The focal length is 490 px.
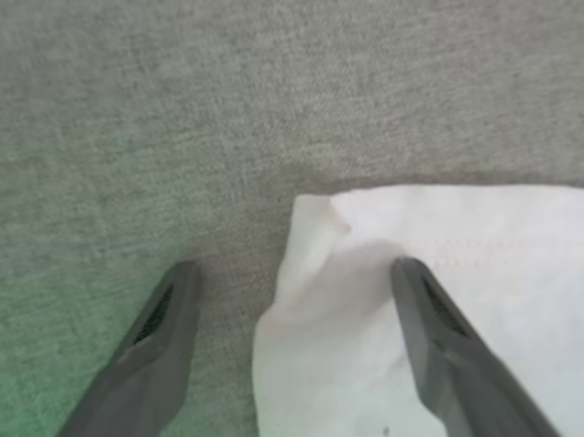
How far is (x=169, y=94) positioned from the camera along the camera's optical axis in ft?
0.40

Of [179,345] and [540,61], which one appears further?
[540,61]

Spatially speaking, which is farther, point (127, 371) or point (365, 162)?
point (365, 162)

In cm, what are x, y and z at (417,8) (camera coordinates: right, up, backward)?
(3.5, 6.0, -13.6)

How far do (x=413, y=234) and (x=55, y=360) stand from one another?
0.298 feet

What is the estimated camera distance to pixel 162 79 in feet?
0.40

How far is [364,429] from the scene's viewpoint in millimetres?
118

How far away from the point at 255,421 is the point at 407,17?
0.379 feet

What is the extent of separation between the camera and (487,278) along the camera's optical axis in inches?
5.07

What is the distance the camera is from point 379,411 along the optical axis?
0.12m

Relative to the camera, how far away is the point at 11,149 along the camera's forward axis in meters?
0.11

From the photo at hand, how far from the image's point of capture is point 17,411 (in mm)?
113

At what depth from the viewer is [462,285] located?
12.5 cm

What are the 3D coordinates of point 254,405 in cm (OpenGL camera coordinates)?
(-0.9, -4.6, -12.3)

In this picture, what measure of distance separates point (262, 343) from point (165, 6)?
0.09 metres

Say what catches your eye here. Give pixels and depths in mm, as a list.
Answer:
- white sleeve (561, 303): 133 mm

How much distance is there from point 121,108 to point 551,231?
117mm
